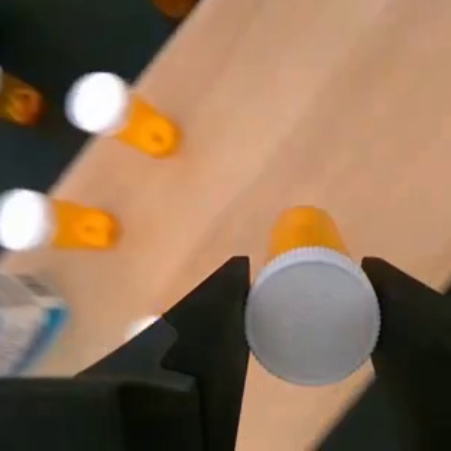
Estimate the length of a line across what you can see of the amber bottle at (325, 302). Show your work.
True size ≈ 2.4 cm
Opposite edges: (257, 278), (381, 323)
Size in pixels = √((381 − 257)² + (323 − 278)²) = 132 px
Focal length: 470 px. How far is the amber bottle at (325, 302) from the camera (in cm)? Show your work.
Depth = focal length × true size / size in pixels = 470 × 2.4 / 132 = 8.5 cm
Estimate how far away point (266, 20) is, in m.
0.253
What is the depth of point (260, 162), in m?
0.242
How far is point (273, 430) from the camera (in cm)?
22.2
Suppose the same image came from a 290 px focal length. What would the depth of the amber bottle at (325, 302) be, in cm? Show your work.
Depth = focal length × true size / size in pixels = 290 × 2.4 / 132 = 5.3 cm
